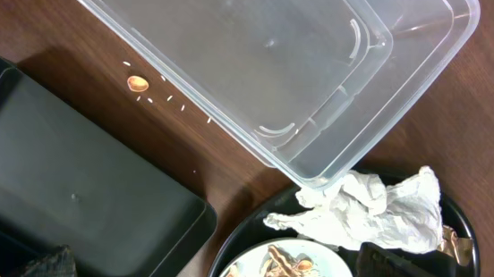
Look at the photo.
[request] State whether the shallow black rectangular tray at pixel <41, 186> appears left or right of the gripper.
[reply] Left
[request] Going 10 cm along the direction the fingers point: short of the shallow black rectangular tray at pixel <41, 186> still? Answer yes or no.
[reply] Yes
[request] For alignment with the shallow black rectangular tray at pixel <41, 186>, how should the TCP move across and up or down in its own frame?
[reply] 19.2 cm to the left; 9.4 cm down
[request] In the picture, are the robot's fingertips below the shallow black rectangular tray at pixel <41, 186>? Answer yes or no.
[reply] Yes
